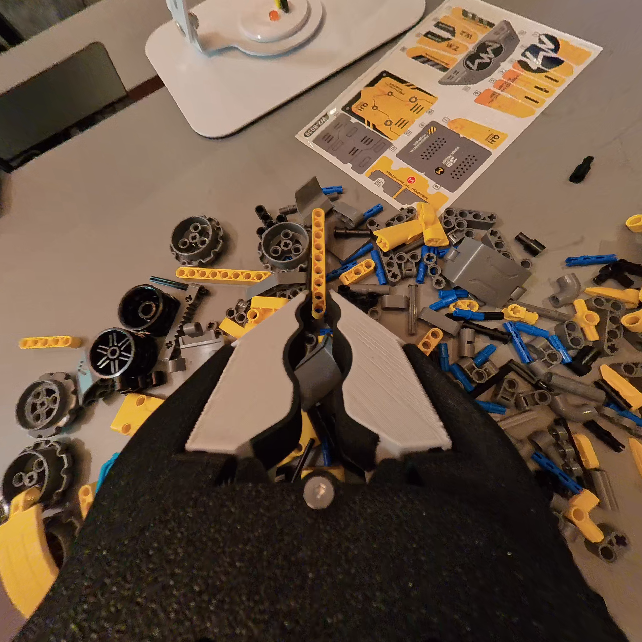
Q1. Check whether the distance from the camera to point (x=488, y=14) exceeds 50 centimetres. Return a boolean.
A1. false

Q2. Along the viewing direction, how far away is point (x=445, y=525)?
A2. 4.7 centimetres

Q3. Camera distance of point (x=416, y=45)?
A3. 22.0 centimetres

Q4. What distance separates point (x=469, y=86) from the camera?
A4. 20.3 centimetres

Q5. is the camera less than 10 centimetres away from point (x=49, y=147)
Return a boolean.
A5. false

